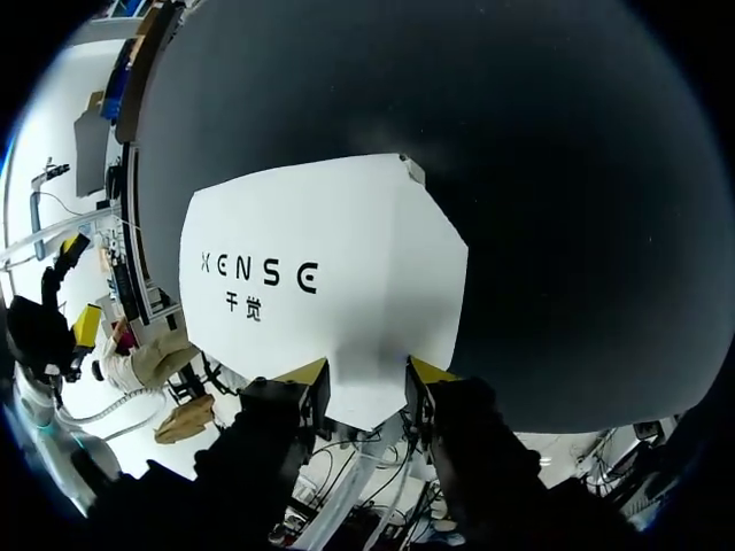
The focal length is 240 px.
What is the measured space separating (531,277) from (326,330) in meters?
0.12

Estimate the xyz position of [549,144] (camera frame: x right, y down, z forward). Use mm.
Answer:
(99, -73, 91)

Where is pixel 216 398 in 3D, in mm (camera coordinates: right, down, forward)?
(-2166, 1733, 2577)

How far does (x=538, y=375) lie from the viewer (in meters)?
0.13

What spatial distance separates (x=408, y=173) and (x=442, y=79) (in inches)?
2.99

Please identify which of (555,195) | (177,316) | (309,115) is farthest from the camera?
(177,316)

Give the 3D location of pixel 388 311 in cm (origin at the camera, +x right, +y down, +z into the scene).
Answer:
(0.9, 1.7, 11.4)

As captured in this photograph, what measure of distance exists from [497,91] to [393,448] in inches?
51.45

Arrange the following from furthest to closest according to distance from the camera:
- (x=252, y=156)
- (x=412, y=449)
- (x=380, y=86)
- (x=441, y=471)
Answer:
(x=412, y=449) > (x=252, y=156) > (x=380, y=86) > (x=441, y=471)

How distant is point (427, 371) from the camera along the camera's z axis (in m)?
0.10

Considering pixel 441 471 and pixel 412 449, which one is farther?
pixel 412 449

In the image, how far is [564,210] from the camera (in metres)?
0.10

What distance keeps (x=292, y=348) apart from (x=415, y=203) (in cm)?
10.0

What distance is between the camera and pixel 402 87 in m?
0.12

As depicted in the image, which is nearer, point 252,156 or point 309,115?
point 309,115

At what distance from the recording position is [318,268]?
0.12 metres

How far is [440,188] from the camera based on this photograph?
0.13 m

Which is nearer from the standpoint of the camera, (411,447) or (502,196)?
(502,196)

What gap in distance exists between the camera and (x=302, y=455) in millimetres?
61

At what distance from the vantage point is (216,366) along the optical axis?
215.9cm

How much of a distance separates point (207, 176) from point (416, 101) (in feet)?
0.79

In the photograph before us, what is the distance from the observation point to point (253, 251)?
0.14 metres

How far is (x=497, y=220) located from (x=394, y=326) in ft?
0.26
